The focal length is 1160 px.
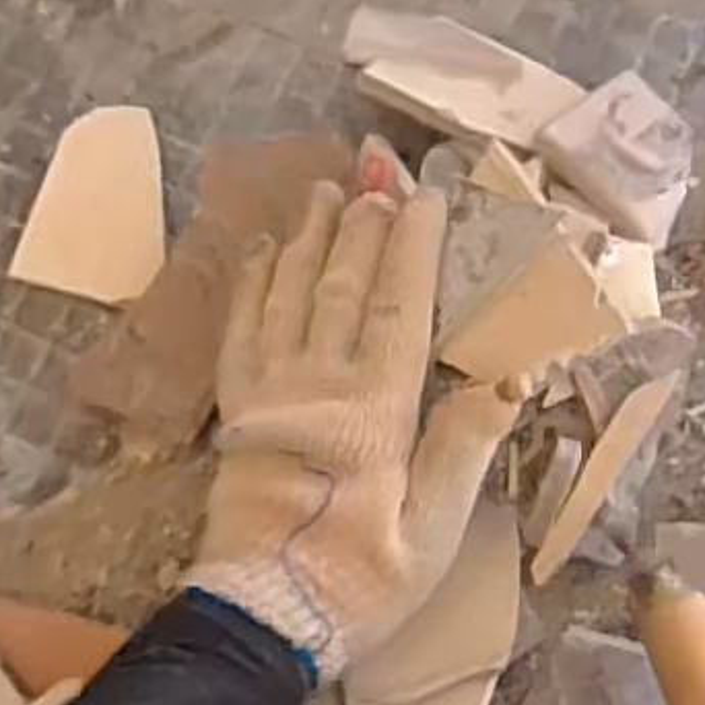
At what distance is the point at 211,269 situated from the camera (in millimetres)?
537

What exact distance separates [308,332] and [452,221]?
73 mm

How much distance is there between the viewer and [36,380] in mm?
573

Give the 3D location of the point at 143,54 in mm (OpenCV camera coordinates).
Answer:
(-103, -149, 588)

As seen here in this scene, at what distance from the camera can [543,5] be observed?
565mm

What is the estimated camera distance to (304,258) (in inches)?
18.81

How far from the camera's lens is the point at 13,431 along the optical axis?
1.870 feet

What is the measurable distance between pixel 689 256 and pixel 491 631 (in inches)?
7.81

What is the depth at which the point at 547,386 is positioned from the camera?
1.506ft

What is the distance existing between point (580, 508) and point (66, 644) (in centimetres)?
22.9

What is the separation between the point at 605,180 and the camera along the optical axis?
18.58 inches

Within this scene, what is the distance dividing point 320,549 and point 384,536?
0.02 metres

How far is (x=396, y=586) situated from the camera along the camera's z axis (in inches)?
17.01

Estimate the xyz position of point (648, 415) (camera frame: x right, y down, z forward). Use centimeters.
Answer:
(11.6, 2.5, 45.0)

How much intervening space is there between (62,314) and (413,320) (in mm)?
207

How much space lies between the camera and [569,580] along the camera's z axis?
53.0cm

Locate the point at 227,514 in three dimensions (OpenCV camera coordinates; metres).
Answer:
(-0.046, 0.061, 0.464)
